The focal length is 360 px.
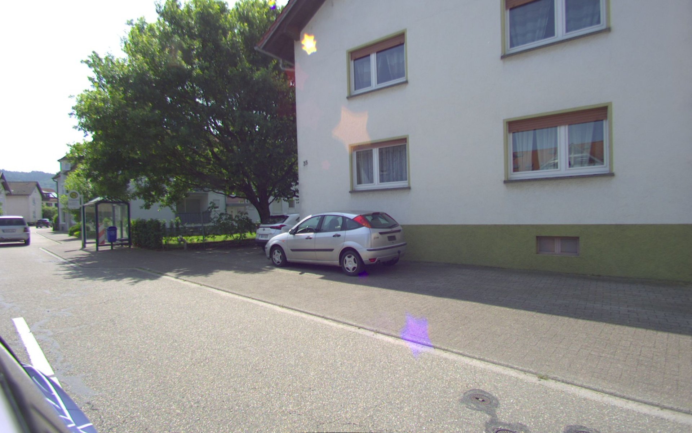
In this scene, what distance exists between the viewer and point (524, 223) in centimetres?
794

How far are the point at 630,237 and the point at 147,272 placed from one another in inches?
460

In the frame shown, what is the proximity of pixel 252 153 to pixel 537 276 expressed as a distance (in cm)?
1380

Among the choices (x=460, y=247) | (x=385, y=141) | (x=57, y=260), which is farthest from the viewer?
(x=57, y=260)

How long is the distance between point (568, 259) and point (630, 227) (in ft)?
3.95

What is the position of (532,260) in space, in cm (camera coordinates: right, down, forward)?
(420, 96, 786)

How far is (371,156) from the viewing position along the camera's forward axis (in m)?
10.8

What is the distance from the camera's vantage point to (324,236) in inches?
338

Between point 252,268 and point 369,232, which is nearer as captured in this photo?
point 369,232

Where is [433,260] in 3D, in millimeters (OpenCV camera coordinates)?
(2381, 1135, 9232)

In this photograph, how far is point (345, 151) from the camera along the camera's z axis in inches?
426

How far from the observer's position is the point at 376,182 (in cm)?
1035

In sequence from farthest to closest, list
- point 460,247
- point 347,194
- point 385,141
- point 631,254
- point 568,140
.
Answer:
point 347,194
point 385,141
point 460,247
point 568,140
point 631,254

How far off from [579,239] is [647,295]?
188cm

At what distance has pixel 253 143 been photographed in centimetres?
1540

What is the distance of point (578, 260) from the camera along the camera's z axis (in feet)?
24.1

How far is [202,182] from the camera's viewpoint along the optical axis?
18809 millimetres

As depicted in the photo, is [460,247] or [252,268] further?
[252,268]

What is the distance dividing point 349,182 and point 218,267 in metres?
4.52

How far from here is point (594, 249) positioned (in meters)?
7.17

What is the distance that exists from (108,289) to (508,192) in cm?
916

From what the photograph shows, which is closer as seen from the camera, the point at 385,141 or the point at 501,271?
the point at 501,271

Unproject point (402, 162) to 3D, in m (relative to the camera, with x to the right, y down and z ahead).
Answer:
(1.76, -1.47, 10.23)
